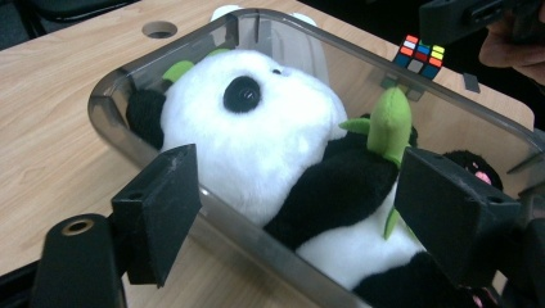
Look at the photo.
From where this photo was taken, how far away is the point at (431, 185)? I need it in inches. Answer in a sentence.
That's 3.2 inches.
How far does the camera sit from the point at (445, 243)? I need it in inches. Tell me briefly.
Roughly 3.0 inches from the viewpoint.
Tell me how far into the scene the point at (131, 135) sits, measured from the camera. I need it in inches. Answer in a sentence.
The camera is 5.2 inches from the point at (131, 135).
Could you work out the distance between the point at (131, 135) and the point at (291, 204)? I need it in inches. Tell me briefly.
About 3.3 inches, straight-line.
Say which is more distant from the camera: the point at (140, 188) or the point at (291, 204). Tell me briefly.
The point at (291, 204), I'd say.
How far away from the viewer does the point at (175, 158) sit? I need it in inches. Tell me briefly.
Approximately 3.3 inches.
Can you tell how far the point at (357, 63) is from the camera? I need it in inches. Answer in a sentence.
That's 8.0 inches.
